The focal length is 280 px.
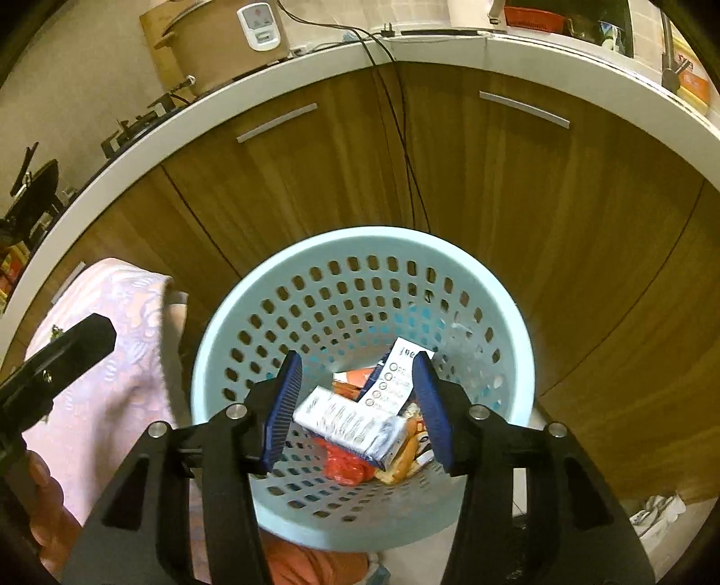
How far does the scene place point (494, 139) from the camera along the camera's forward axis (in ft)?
1.095

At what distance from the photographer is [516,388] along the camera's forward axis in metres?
0.149

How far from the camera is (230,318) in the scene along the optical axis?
242 mm

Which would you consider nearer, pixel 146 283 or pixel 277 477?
pixel 277 477

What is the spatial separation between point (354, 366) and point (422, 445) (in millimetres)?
167

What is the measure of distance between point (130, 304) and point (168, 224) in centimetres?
23.8

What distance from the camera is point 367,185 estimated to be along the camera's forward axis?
0.554m

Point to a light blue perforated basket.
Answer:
[360, 243]

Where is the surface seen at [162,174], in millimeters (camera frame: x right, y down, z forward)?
(-312, -188, 327)

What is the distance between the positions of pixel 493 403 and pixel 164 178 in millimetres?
516

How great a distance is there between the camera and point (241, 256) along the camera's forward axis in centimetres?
51.2

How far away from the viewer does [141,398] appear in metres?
0.153

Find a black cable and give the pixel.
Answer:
(405, 152)

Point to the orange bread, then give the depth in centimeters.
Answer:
(403,455), 26.9 centimeters

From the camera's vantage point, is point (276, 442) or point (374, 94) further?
point (374, 94)

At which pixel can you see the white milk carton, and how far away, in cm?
[356, 425], 27.8 cm

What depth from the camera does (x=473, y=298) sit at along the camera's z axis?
22.1 cm

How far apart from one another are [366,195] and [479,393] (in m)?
0.467

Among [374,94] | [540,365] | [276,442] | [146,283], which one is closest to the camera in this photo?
[276,442]

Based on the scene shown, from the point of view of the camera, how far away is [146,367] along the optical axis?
6.74 inches

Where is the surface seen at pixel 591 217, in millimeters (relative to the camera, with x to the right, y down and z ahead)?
(299, -98, 252)

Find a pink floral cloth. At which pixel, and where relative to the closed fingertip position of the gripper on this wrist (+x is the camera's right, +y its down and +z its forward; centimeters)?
[139, 330], offset (-20.2, -0.2, 6.3)
